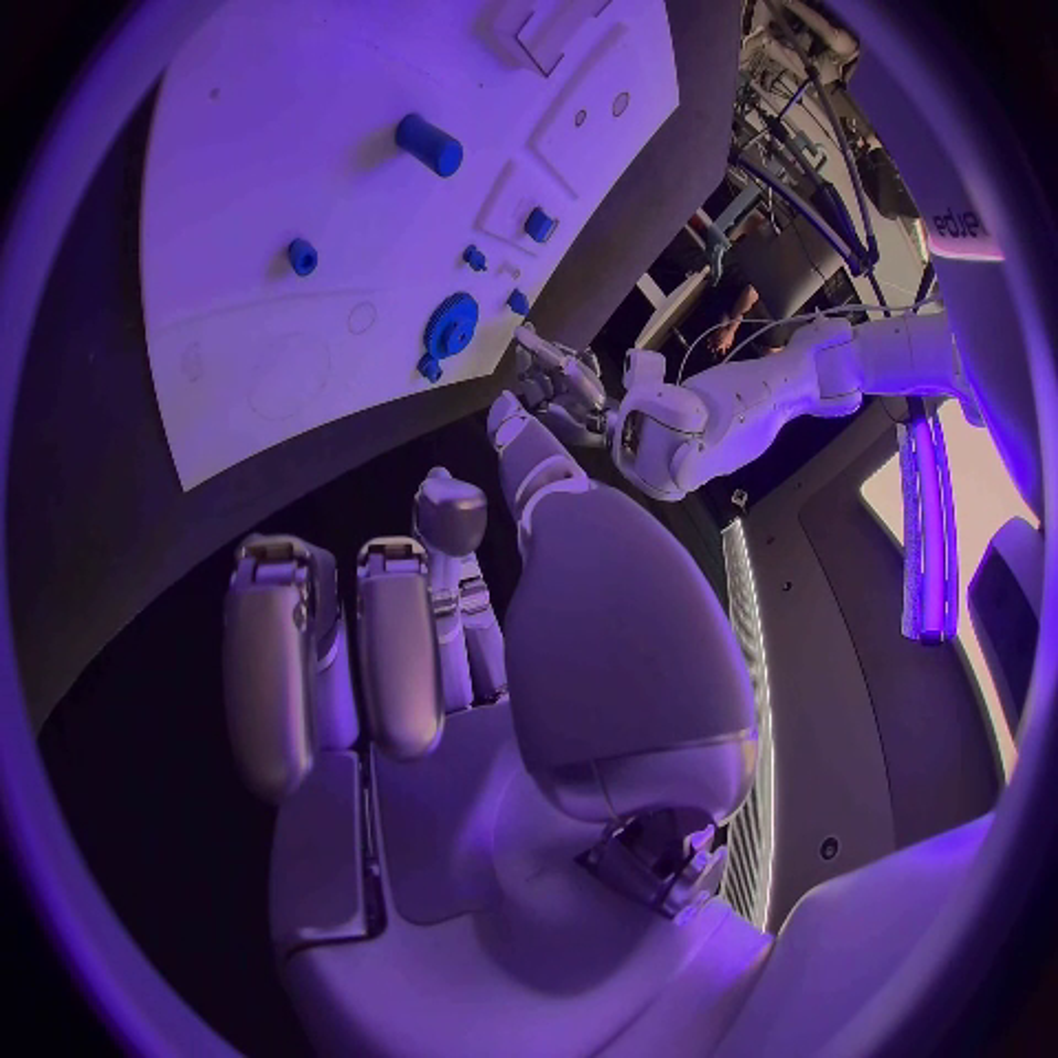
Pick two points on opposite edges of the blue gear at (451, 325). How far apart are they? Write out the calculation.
Real span ≈ 7.4 cm
Edge pixels: (421, 372), (470, 298)
Span in pixels = √((470 - 421)² + (372 - 298)²) = 89 px
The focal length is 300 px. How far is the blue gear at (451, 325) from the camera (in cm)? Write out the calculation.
Distance = focal length × real span / span in pixels = 300 × 7.4 / 89 = 24.9 cm
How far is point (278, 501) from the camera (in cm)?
22.7
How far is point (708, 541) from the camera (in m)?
1.902
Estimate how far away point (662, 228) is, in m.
0.424
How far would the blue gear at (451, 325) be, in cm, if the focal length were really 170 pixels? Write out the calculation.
Distance = focal length × real span / span in pixels = 170 × 7.4 / 89 = 14.1 cm
